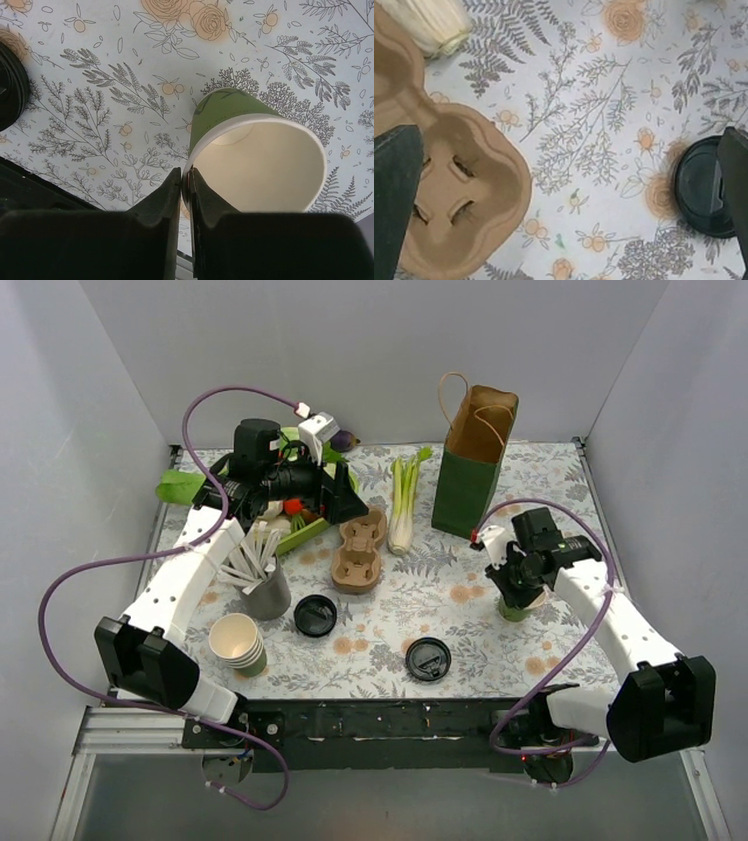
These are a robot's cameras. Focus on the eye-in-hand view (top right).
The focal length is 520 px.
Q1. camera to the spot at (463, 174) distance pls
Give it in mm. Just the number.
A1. 398

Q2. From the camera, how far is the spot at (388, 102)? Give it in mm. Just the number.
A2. 352

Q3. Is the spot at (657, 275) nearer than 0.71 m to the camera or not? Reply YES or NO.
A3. YES

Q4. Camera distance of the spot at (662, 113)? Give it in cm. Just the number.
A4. 49.8

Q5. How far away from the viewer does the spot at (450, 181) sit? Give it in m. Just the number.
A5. 0.398

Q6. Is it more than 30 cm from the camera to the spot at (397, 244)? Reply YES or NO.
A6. NO

